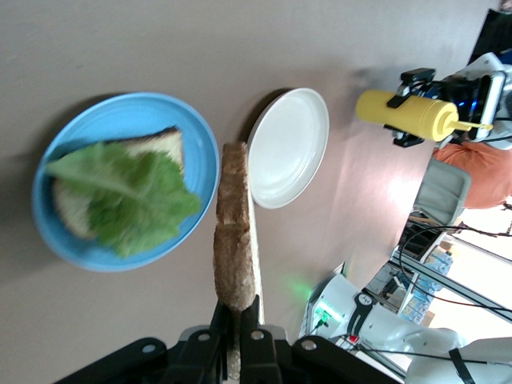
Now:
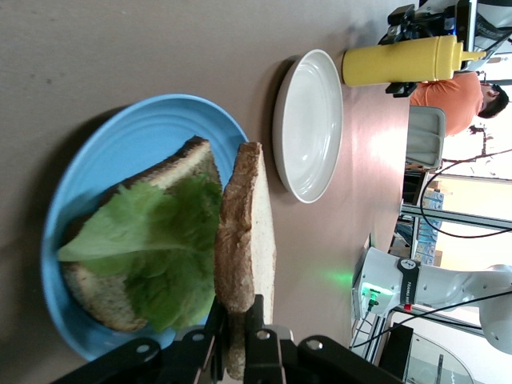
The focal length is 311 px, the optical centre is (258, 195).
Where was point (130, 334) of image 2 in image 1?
[82, 240]
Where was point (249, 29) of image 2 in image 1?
[246, 60]
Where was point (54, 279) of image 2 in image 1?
[44, 183]
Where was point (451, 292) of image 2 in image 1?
[393, 338]
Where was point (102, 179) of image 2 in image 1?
[94, 134]
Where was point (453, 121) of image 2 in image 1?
[476, 190]
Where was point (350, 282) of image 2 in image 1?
[307, 296]
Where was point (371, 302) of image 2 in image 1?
[321, 321]
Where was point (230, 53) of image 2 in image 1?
[223, 74]
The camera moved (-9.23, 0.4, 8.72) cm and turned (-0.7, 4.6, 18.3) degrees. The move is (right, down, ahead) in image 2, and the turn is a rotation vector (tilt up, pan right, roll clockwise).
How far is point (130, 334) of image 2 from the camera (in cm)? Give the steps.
In image 1: (82, 240)
Lens distortion: small
Without the rotation = (82, 240) rotated by (0.7, -4.6, -18.3) degrees = (72, 298)
Disparity in x = 72 - 130 = -58 px
Pixels from centre = 72 - 258 = -186 px
Depth = (focal length * move right - pixels from centre * move ahead) / disparity = (311 * (-9.23) - (-186) * 8.72) / (-58) = (-2870.53 - (-1621.92)) / (-58) = -1248.61 / (-58) = 21.5 cm
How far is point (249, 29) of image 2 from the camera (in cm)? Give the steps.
In image 1: (246, 60)
Lens distortion: small
Without the rotation = (246, 60) rotated by (0.7, -4.6, -18.3) degrees = (178, 69)
Disparity in x = 178 - 249 = -71 px
Pixels from centre = 178 - 258 = -80 px
Depth = (focal length * move right - pixels from centre * move ahead) / disparity = (311 * (-9.23) - (-80) * 8.72) / (-71) = (-2870.53 - (-697.6)) / (-71) = -2172.93 / (-71) = 30.6 cm
